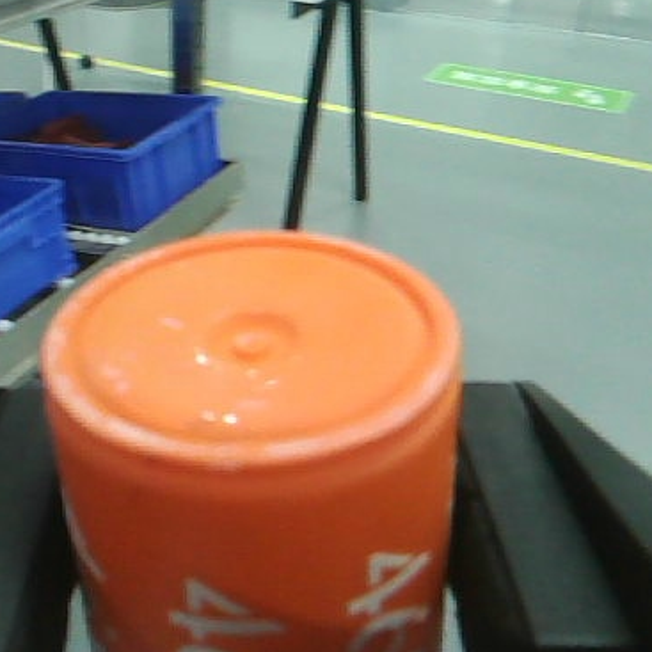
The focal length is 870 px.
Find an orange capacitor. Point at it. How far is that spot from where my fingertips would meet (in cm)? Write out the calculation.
Where the fingertips would meet: pixel (250, 422), depth: about 12.0 cm
Orange capacitor: pixel (256, 430), depth: about 8.1 cm
Forward = object depth - fingertip depth = 8.1 - 12.0 = -3.9 cm
Right of the fingertips: about 0.1 cm
Down from the fingertips: about -0.9 cm
Straight-line distance = sqrt(forward^2 + right^2 + down^2) = sqrt((-3.9)^2 + 0.1^2 + (-0.9)^2) = 4.0 cm
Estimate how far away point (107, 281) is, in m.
0.11
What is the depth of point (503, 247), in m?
2.91
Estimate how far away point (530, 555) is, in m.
0.10
